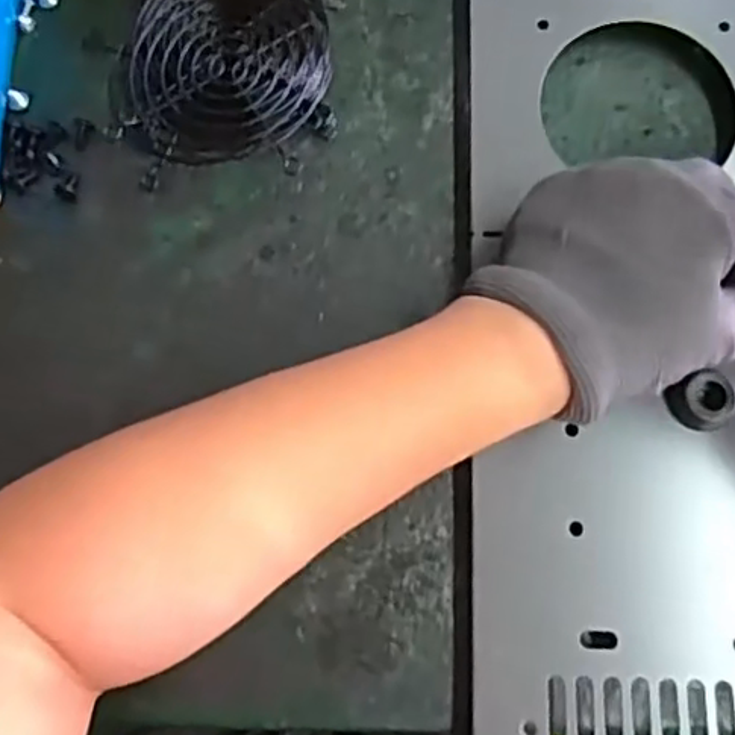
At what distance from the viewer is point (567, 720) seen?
330 mm

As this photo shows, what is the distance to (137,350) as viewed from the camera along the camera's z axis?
14.57 inches

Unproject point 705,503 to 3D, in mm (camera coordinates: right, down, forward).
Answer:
(130, 50, 340)

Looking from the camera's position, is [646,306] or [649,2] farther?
[649,2]

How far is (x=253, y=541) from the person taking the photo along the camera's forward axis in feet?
0.965

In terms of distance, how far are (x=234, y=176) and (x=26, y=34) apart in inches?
5.12

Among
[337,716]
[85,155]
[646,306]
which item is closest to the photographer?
[646,306]

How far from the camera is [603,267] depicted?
28.7 centimetres

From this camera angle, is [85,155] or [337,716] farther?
[85,155]

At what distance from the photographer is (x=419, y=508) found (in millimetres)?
356

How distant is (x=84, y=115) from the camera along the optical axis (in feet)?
1.281

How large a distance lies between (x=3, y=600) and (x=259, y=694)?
119 mm

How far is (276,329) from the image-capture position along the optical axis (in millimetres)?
371

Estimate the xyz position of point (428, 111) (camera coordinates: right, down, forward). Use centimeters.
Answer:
(2.8, -12.1, 38.5)

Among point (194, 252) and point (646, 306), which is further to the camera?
point (194, 252)

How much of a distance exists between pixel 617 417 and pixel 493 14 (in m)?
0.187

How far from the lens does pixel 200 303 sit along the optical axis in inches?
14.76

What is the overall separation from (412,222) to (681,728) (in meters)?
0.219

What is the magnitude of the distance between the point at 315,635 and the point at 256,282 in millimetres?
145

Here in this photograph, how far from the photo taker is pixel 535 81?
369mm

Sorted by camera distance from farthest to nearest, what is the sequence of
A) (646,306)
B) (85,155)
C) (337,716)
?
(85,155), (337,716), (646,306)

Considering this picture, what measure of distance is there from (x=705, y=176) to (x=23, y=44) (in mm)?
317

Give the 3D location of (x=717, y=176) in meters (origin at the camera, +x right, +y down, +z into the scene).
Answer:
(0.128, -0.071, 0.304)
